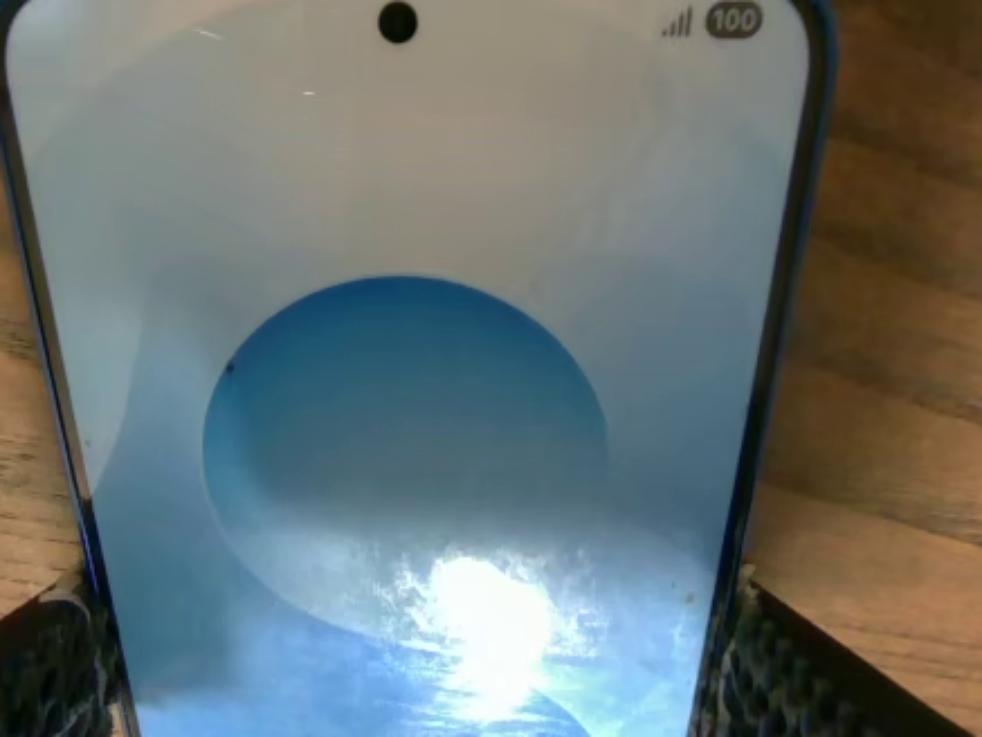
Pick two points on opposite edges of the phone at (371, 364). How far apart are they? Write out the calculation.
Actual size ~ 7.9 cm
Opposite edges: (46, 364), (774, 364)
Size in the image = 774 - 46 = 728 px
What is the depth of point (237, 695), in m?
0.093
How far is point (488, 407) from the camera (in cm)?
7.8
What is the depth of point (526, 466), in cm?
8.0
